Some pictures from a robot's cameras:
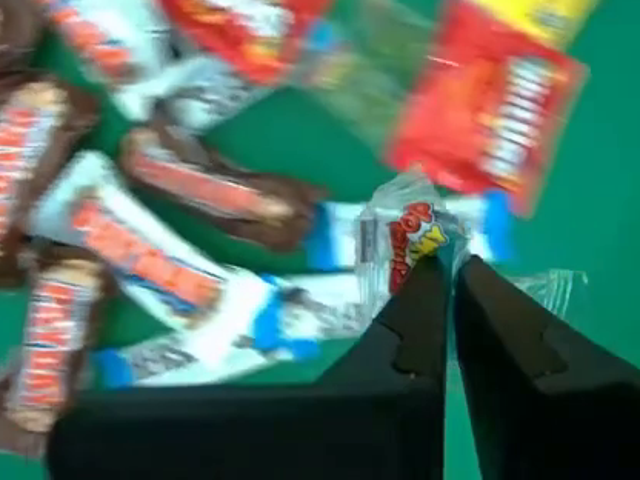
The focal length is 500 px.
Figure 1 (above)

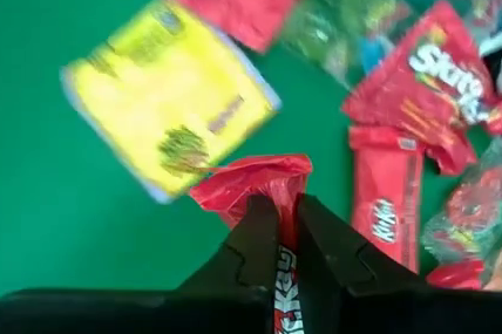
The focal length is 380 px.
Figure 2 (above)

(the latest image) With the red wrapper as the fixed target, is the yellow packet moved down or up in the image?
Down.
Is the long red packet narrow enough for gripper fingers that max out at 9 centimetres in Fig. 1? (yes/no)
Yes.
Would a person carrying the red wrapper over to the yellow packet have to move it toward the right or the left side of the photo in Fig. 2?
Left.
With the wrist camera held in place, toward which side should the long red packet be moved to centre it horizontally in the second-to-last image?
Left.
